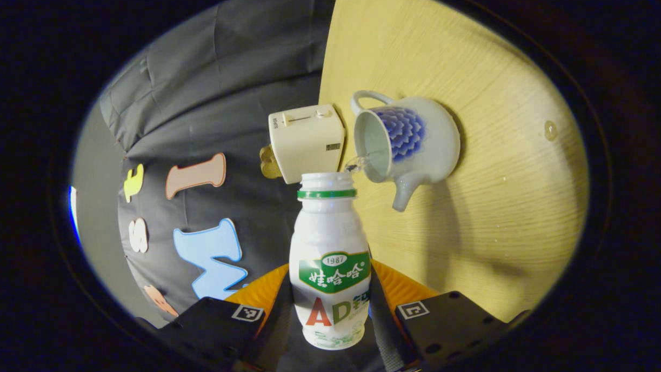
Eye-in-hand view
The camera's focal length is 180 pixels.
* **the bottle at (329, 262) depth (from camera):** 3.7 inches.
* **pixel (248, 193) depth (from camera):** 21.5 inches.
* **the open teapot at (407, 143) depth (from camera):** 3.7 inches.
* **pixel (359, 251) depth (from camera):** 4.0 inches.
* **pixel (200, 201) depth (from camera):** 19.9 inches.
